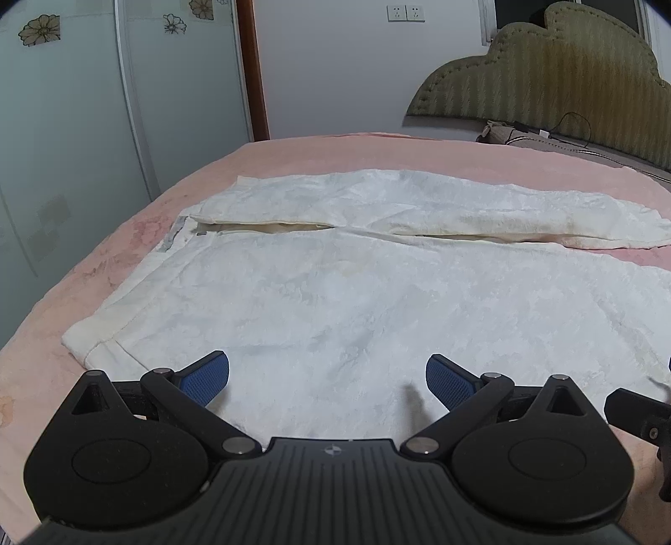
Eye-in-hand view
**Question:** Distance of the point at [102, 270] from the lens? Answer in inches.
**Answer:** About 11.7 in from the camera.

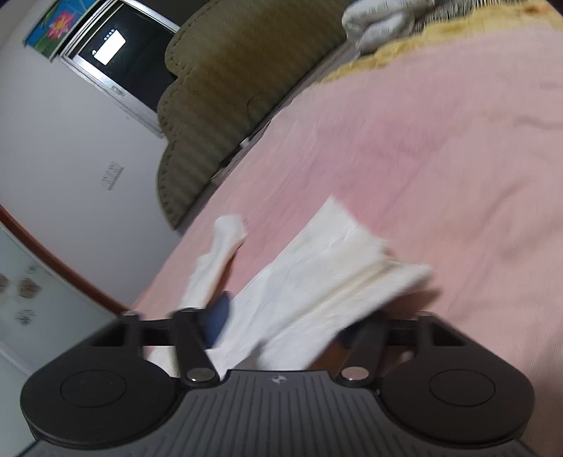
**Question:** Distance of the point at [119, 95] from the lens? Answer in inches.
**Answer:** About 48.4 in from the camera.

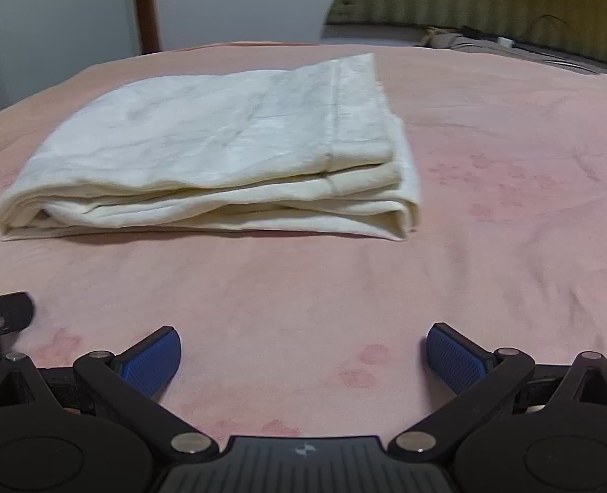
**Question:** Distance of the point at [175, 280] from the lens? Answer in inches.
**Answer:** About 7.2 in from the camera.

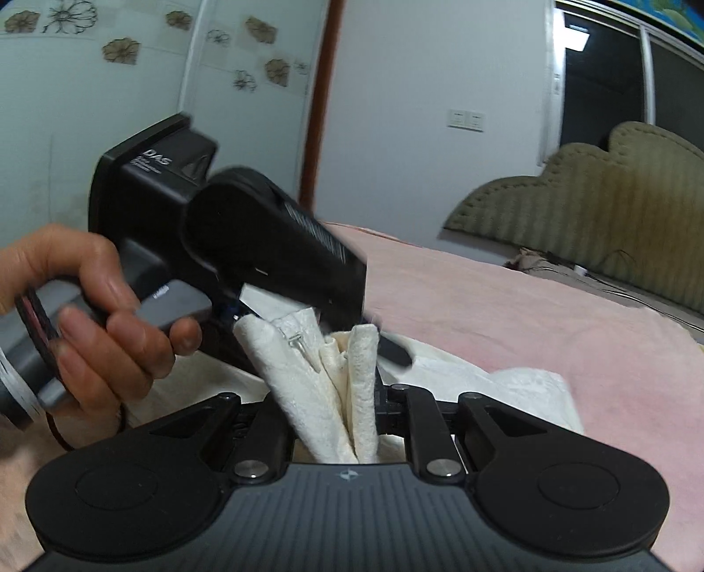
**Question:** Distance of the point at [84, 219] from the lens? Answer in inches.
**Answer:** About 28.9 in from the camera.

